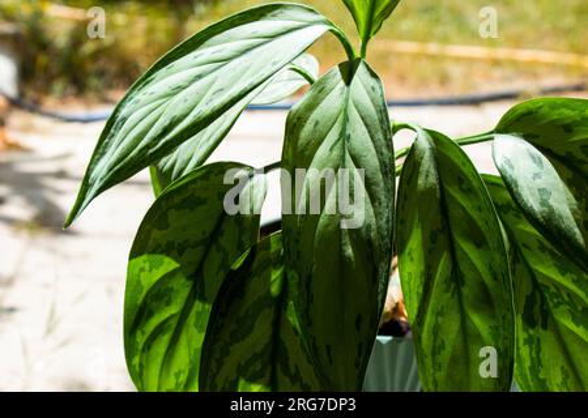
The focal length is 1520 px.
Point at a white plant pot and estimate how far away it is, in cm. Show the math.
Pixel: (392, 366)
Edge pixels: (386, 391), (400, 338)
Apparent span = sqrt((400 - 386)^2 + (391 - 338)^2) = 55 px
Physical span: about 3.5 cm
Depth = focal length * physical span / apparent span = 1520 * 3.5 / 55 = 96.7 cm
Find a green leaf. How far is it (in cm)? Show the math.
Pixel: (332, 227)
Edge pixels: (337, 389), (340, 65)
Apparent span = sqrt((340 - 337)^2 + (389 - 65)^2) = 324 px
Physical span: about 16.2 cm
Depth = focal length * physical span / apparent span = 1520 * 16.2 / 324 = 76.0 cm
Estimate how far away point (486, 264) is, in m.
0.805
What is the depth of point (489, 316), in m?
0.808
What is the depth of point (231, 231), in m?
0.854
